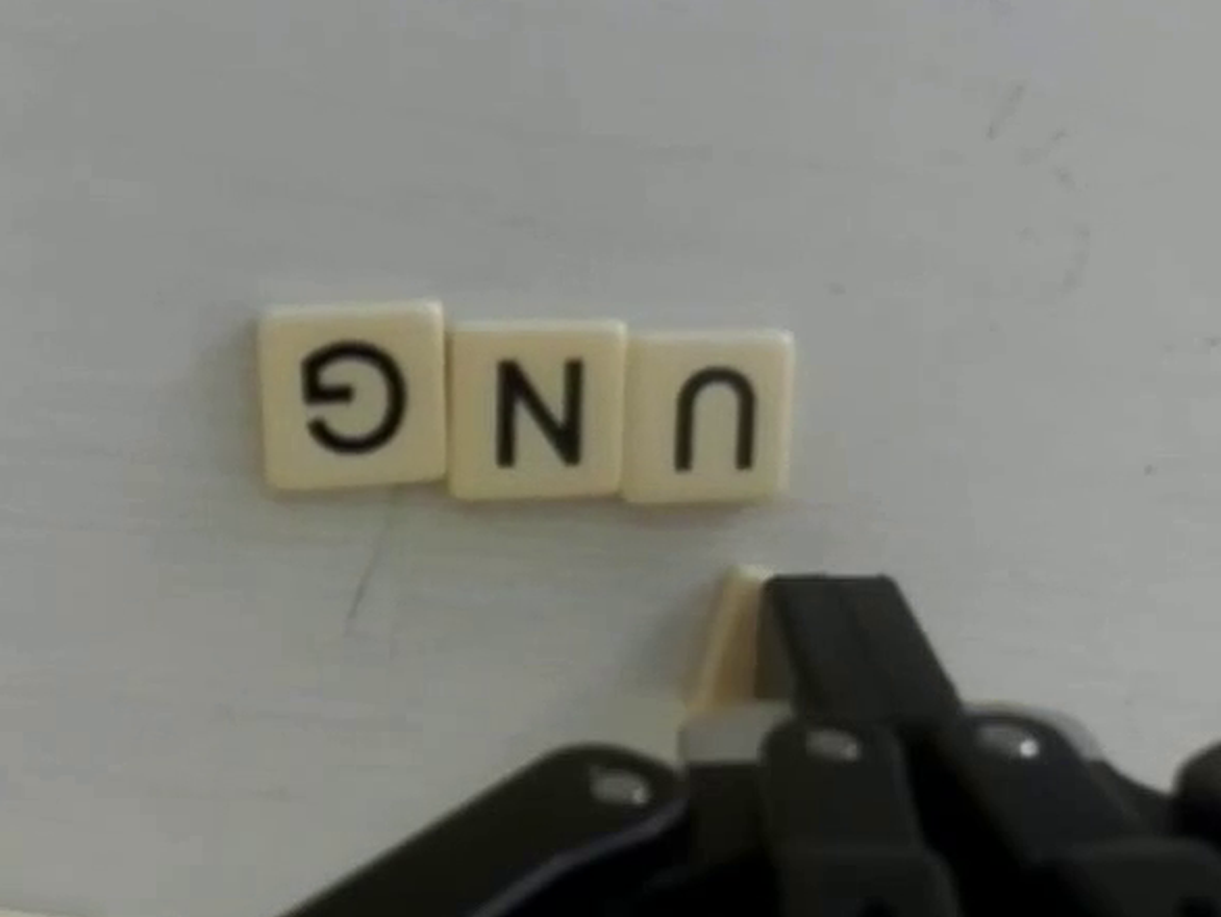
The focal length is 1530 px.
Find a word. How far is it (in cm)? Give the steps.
Pixel: (515, 411)
Edge pixels: (258, 392), (791, 416)
Size in pixels = sqrt((791 - 258)**2 + (416 - 392)**2) = 534 px
Actual size ~ 5.7 cm
Depth = focal length * actual size / size in pixels = 1530 * 5.7 / 534 = 16.3 cm
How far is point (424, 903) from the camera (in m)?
0.10
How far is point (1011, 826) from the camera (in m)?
0.12
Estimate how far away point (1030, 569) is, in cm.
18.3
